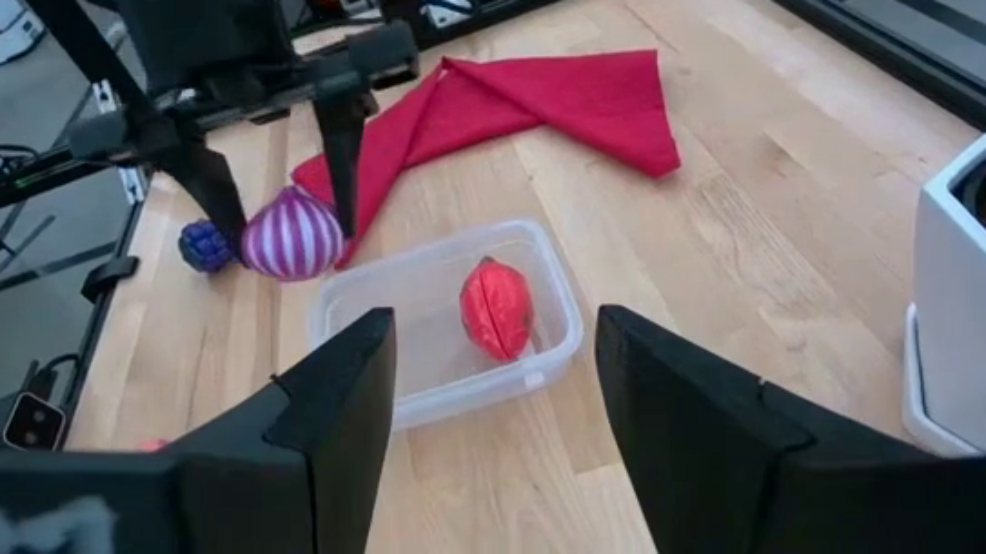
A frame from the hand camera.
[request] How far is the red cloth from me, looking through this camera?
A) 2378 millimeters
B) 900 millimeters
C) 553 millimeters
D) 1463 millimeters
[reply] C) 553 millimeters
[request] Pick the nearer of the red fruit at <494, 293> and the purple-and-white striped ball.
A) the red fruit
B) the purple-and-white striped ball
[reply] B) the purple-and-white striped ball
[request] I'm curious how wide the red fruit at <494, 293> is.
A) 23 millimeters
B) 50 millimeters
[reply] B) 50 millimeters
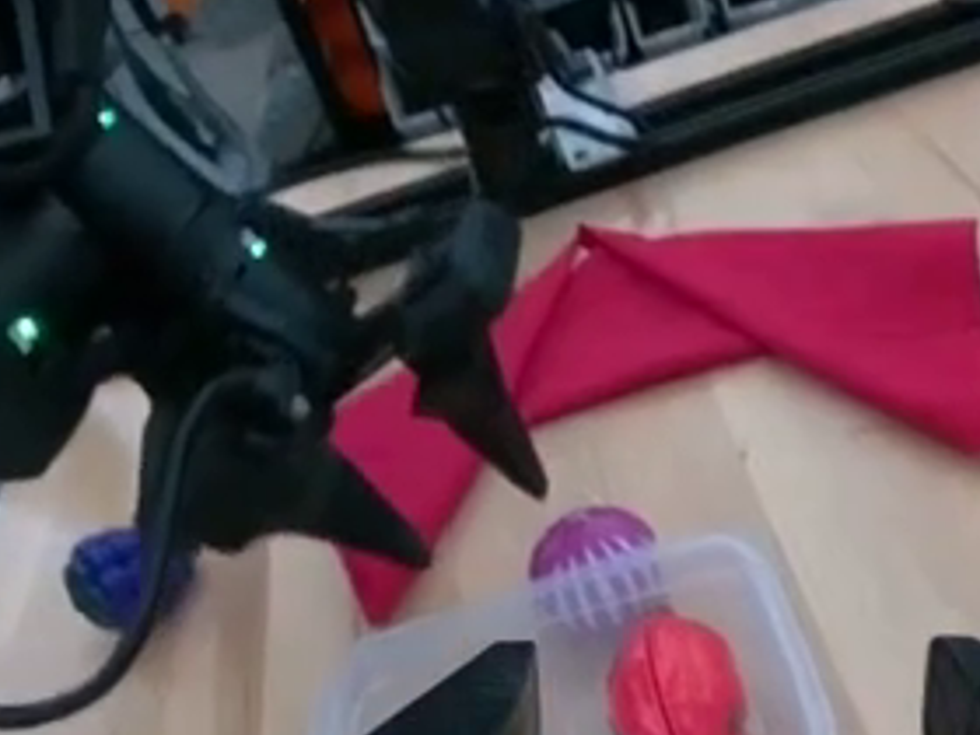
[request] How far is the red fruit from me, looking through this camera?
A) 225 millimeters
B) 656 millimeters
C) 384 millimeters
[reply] C) 384 millimeters
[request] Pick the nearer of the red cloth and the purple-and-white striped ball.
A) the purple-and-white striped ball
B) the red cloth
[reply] A) the purple-and-white striped ball
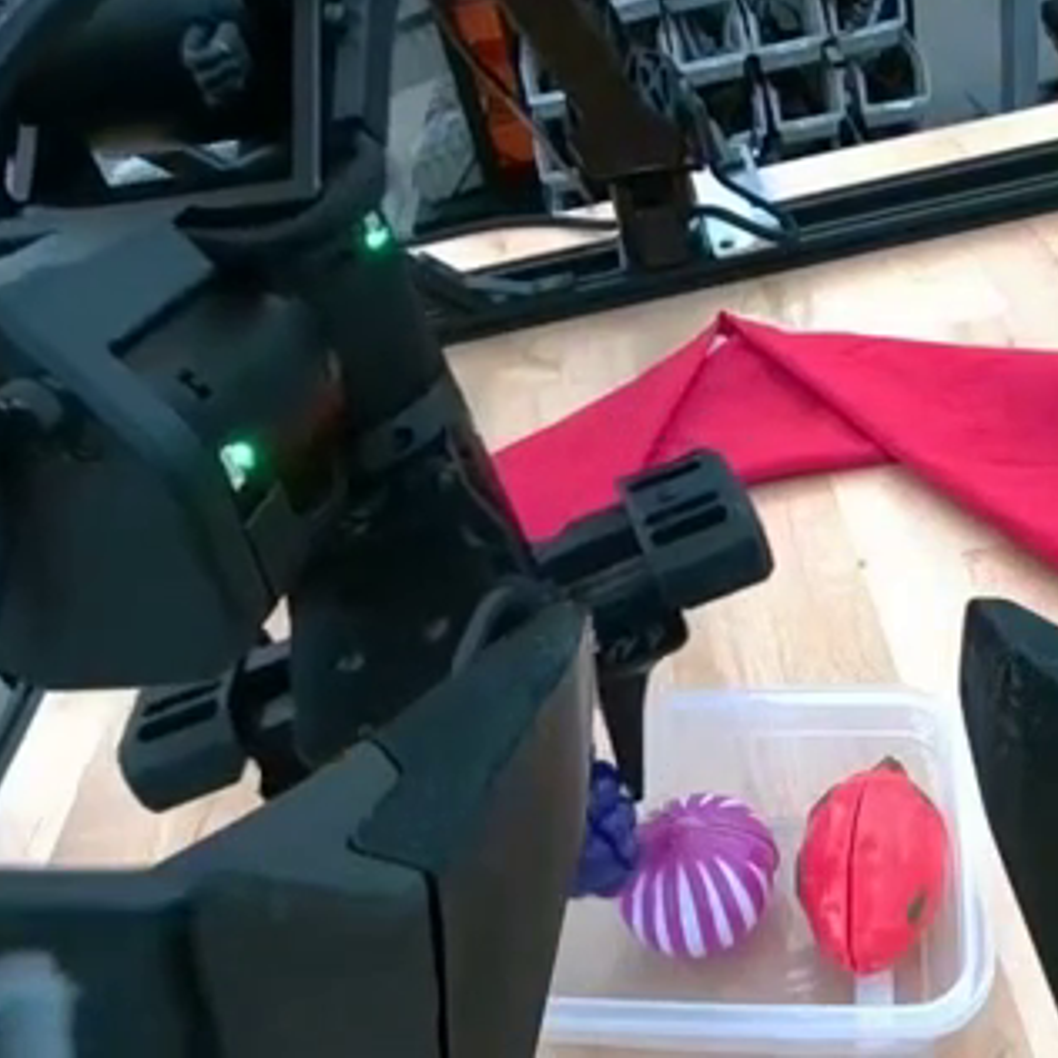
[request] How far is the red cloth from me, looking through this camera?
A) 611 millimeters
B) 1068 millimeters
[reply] A) 611 millimeters
